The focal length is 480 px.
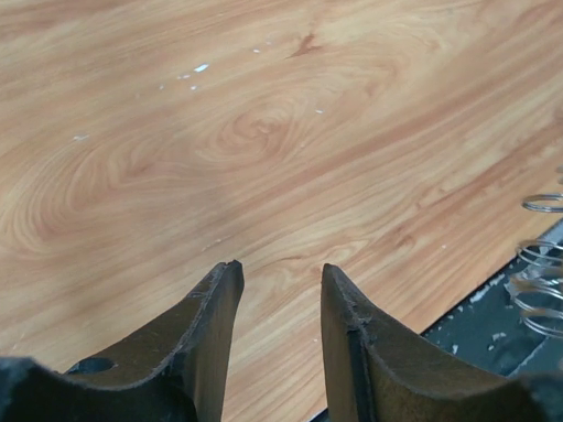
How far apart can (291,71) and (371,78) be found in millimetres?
61

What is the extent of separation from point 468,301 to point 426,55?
0.181m

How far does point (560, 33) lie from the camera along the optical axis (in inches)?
16.62

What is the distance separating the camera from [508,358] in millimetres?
341

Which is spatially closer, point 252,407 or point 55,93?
point 55,93

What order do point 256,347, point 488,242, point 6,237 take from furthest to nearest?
point 488,242 > point 256,347 > point 6,237

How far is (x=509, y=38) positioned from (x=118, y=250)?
1.150ft

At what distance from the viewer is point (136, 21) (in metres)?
0.263

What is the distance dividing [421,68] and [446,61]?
2.7cm

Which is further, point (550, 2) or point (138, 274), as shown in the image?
point (550, 2)

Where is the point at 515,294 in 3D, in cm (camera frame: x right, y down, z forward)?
(17.5, 6.3, 35.5)

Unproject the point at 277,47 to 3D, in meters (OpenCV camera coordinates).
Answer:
(-0.003, -0.102, 0.298)

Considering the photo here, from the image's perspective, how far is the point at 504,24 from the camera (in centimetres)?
39.2

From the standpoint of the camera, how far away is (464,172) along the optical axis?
0.352 metres

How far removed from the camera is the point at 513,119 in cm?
38.1

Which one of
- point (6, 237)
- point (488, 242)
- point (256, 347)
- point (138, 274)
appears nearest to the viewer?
point (6, 237)

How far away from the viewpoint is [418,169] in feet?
1.094

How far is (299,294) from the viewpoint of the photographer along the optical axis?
11.13 inches

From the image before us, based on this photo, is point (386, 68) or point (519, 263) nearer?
point (386, 68)

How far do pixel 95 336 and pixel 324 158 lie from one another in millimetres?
167

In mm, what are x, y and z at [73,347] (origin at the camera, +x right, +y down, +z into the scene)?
(-101, 66, 229)

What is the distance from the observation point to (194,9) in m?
0.279

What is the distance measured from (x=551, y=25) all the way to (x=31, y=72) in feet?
1.367
